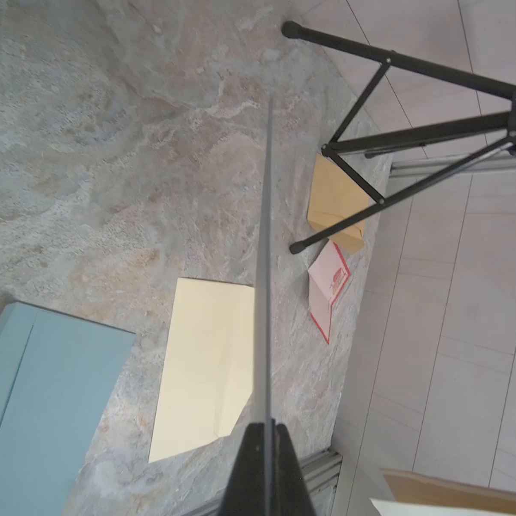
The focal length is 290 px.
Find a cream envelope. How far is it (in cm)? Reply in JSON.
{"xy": [208, 360], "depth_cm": 40.0}
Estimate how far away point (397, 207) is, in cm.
77.2
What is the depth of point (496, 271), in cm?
61.1
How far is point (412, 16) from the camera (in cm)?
40.5
